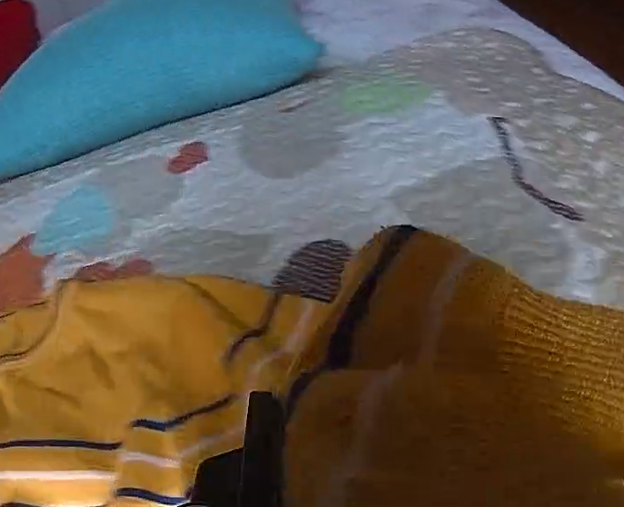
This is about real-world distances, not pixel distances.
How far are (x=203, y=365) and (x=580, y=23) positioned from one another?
1.977 m

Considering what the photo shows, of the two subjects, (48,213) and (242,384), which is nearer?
(242,384)

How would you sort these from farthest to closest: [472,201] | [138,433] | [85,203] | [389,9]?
[389,9] > [85,203] > [472,201] > [138,433]

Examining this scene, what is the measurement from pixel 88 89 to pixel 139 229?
0.187 m

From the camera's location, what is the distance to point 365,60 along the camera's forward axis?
57.3 cm

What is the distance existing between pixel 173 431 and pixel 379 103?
0.327 meters

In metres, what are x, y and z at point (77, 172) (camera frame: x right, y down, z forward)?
(-0.244, -0.086, 0.543)

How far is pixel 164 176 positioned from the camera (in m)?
0.493

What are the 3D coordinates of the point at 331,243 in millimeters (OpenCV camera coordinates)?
(13, -7, 376)

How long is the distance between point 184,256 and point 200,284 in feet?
0.214

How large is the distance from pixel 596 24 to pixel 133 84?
182.3 centimetres

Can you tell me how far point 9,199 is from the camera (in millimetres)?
547

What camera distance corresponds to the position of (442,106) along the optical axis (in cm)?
43.8

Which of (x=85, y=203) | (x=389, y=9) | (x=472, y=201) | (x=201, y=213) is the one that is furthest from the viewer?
(x=389, y=9)

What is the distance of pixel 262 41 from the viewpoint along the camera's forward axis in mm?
514

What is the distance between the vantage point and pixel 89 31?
1.823 feet

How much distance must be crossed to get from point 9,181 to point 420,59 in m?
0.480

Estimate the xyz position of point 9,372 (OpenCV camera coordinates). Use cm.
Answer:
(-21.3, 8.4, 34.8)

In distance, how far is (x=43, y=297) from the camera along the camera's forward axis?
0.420m

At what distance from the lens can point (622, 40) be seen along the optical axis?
1.584m

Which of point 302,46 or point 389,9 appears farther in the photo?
point 389,9

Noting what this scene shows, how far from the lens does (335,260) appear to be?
1.191 feet

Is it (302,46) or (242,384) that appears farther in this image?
(302,46)
